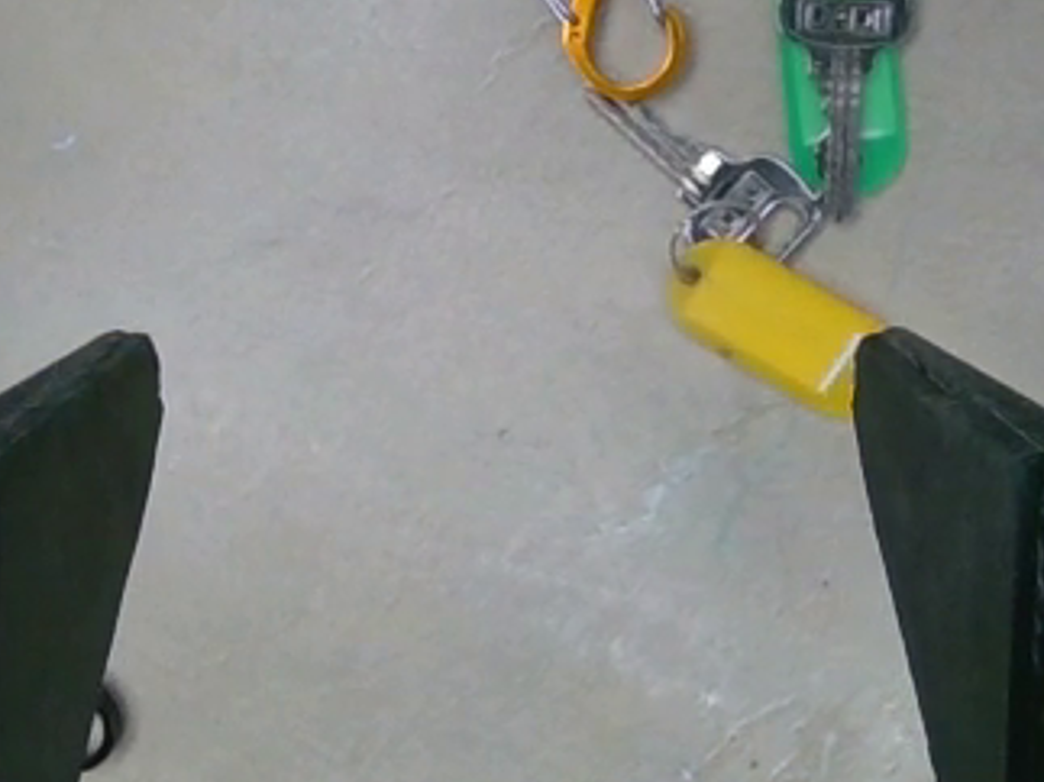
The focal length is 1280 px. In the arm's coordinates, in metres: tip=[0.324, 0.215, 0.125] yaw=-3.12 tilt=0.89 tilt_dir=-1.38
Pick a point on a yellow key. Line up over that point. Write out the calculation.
Yellow key: pixel (761, 315)
Where the gripper would land: (623, 284)
Offset right in the image: about 0.028 m
Offset up in the image: about -0.006 m
Image right, in the arm's axes = (cos(yaw), sin(yaw)) = (cos(-3.12), sin(-3.12)) = (-1.000, -0.022)
Image up, in the arm's axes = (-sin(yaw), cos(yaw)) = (0.022, -1.000)
Move = offset right * image right + offset up * image up = 0.028 * (-1.000, -0.022) + (-0.006) * (0.022, -1.000) = (-0.028, 0.005) m
Goal = tip + move = (0.324, 0.215) + (-0.028, 0.005) = (0.296, 0.220) m
Length of the move = sqrt((-0.028)^2 + 0.005^2) = 0.028 m
Already lined up (within 0.02 m)? 0.028 >= 0.02, so no
